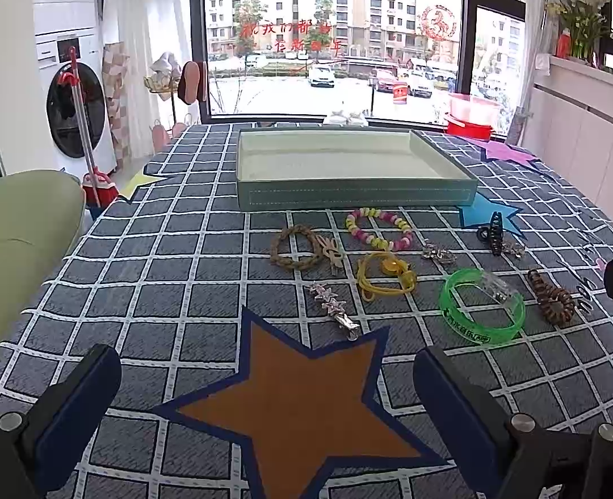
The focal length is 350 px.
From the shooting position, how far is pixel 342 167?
1.543 feet

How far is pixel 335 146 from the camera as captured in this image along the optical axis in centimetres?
53.6

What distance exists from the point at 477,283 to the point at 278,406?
0.646 ft

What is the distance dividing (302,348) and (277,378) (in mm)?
28

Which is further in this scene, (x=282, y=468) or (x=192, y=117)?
(x=192, y=117)

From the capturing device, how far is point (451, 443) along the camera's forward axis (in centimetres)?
7.9

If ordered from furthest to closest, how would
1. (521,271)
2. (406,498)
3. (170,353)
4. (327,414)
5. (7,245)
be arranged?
1. (7,245)
2. (521,271)
3. (170,353)
4. (327,414)
5. (406,498)

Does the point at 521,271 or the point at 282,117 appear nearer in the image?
the point at 521,271

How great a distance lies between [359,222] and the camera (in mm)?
357

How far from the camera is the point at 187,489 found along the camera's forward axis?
0.445ft

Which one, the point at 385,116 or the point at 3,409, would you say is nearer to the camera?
the point at 3,409

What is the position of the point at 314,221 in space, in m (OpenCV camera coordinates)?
(0.008, -0.028, 0.354)

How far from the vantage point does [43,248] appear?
0.46 metres

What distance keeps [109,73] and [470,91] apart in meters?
2.25

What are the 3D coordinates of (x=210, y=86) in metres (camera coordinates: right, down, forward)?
(-0.606, -1.077, 2.064)

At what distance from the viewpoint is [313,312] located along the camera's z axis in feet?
0.82

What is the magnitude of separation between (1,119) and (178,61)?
52.75 inches

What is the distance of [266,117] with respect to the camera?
2165mm

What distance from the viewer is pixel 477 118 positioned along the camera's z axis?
1.83 metres

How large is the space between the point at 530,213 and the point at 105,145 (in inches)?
77.39

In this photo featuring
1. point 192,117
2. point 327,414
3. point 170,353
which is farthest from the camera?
point 192,117

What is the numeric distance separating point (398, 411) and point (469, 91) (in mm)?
2407

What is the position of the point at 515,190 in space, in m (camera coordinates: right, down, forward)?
(0.322, -0.087, 0.461)
